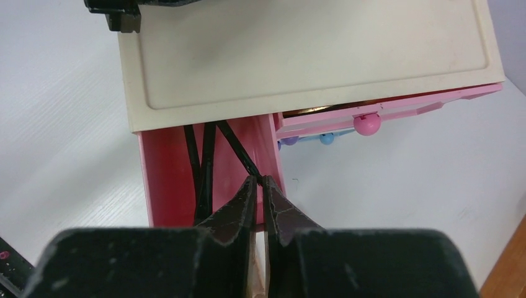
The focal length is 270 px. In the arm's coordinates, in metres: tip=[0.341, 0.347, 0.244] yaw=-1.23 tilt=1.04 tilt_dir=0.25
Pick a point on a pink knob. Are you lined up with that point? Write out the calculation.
Pink knob: pixel (368, 122)
Spot straight below the gripper: (233, 185)
Offset right in the image ≈ 0.082 m
Offset up in the image ≈ 0.042 m
Image right, in the arm's axes = (cos(yaw), sin(yaw)) = (cos(-1.23), sin(-1.23)) = (0.334, -0.942)
Image up, in the arm's axes = (-sin(yaw), cos(yaw)) = (0.942, 0.334)
Move = offset right * image right + offset up * image up = 0.082 * (0.334, -0.942) + 0.042 * (0.942, 0.334) = (0.067, -0.063) m
New position = tip + move = (0.341, 0.347) + (0.067, -0.063) = (0.408, 0.284) m
Length of the move = sqrt(0.067^2 + (-0.063)^2) = 0.092 m
Lined up (within 0.02 m)? 0.092 >= 0.02, so no
